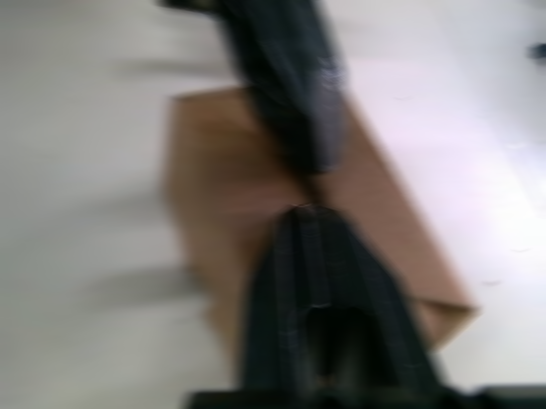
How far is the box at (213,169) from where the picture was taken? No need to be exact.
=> around 10cm
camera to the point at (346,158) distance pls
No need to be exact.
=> around 11cm
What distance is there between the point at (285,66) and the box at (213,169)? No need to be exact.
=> around 4cm
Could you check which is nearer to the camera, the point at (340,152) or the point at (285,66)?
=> the point at (285,66)
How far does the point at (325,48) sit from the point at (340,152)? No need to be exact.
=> around 3cm
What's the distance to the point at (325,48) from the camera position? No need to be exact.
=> around 10cm
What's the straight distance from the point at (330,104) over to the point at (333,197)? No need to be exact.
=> around 3cm
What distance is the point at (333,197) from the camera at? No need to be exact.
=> around 11cm
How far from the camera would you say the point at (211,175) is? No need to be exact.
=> around 10cm
